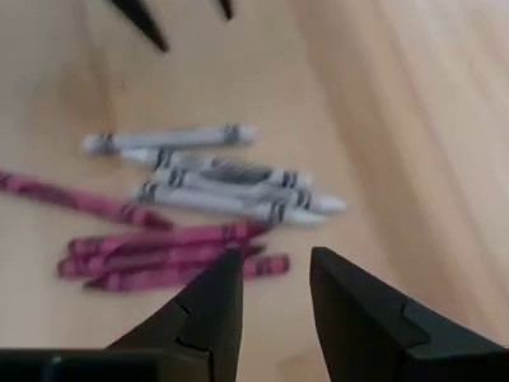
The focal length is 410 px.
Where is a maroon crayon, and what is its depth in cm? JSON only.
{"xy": [239, 231], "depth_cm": 19.0}
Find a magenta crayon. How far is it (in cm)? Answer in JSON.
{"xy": [17, 183], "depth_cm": 18.9}
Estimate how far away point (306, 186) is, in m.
0.200
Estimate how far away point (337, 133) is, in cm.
21.4
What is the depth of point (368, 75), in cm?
22.5
